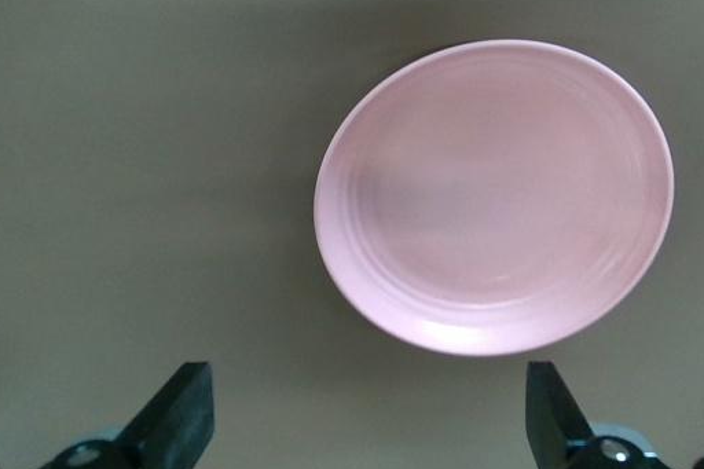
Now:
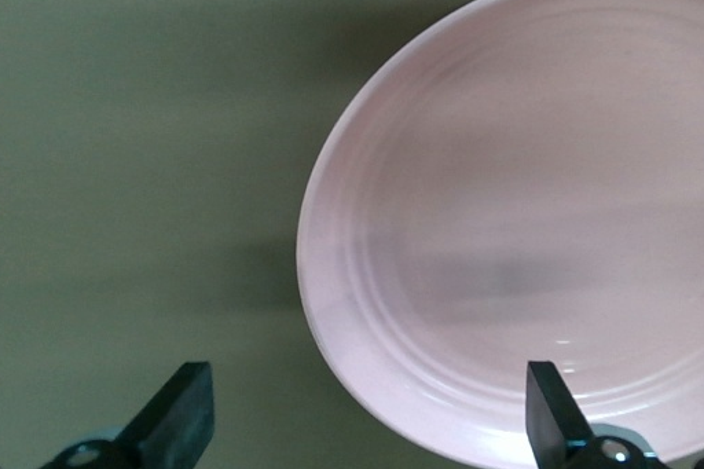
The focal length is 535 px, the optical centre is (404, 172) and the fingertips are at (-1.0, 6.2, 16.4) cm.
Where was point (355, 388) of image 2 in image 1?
[342, 284]
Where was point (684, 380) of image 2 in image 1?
[558, 294]
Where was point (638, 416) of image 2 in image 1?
[529, 318]
